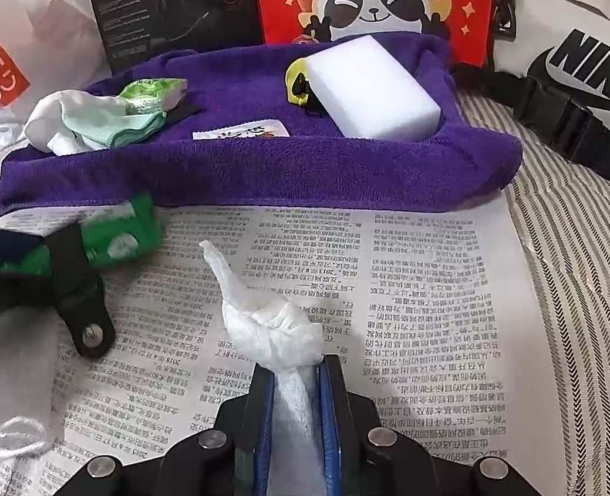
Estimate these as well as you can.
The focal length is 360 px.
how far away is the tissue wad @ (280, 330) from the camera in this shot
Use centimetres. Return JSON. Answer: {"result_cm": 10.8}
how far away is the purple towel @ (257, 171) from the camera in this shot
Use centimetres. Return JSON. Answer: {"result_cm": 18.2}
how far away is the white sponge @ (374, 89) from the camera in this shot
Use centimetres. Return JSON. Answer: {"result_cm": 19.0}
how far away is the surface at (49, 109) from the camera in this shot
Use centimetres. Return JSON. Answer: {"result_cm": 21.4}
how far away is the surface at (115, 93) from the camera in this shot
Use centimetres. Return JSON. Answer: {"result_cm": 32.4}
